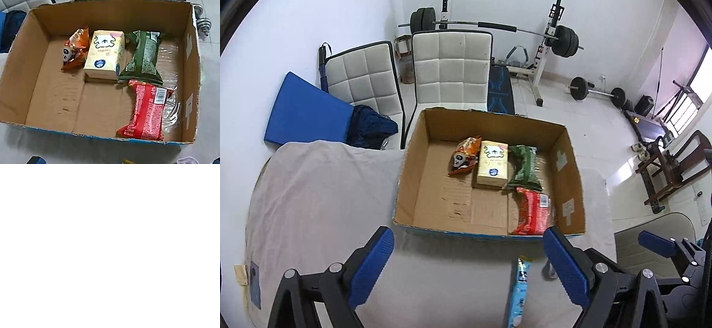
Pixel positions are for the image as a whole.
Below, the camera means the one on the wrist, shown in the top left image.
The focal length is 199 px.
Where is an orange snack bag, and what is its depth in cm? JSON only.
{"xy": [74, 49], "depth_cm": 36.5}
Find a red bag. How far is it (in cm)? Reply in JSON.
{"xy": [148, 110], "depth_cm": 33.4}
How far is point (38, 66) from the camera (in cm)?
41.3
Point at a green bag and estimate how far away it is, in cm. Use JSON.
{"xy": [144, 57], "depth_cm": 34.8}
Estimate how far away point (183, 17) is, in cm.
35.3
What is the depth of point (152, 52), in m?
0.356
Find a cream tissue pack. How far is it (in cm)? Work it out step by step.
Position in the image: (104, 53)
Edge pixels: (99, 79), (109, 30)
Size in the image = √((109 − 99)² + (79 − 30)²) = 50 px
Real size ≈ 10.1 cm
Depth = focal length × real size ÷ size in the image = 199 × 10.1 ÷ 50 = 40.2 cm
